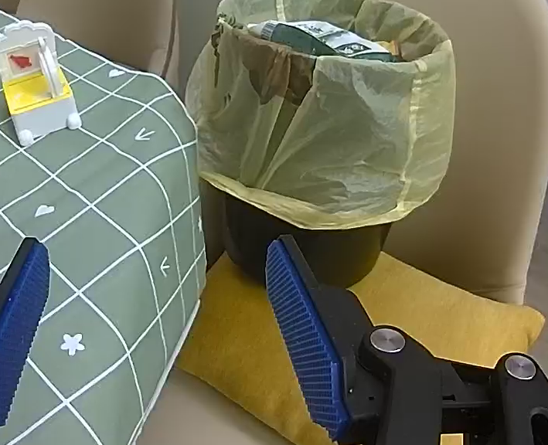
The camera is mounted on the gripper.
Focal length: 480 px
[request] What depth would a depth sensor at the camera report for the spot at (96, 165) in cm?
[reply] 34.0
[request] Is the spot at (73, 351) more than 12cm from where the picture was taken? Reply YES or NO.
[reply] YES
[request] What is the distance between the camera and the yellowish liner located at (319, 110) in cm?
[reply] 34.0
[request] From the camera, how far is the yellow cushion located at (440, 307) in cm?
[reply] 51.8
[request] What's the as-the-crow-flies distance from the yellowish liner located at (319, 110) to the spot at (314, 42) in cm?
[reply] 7.7
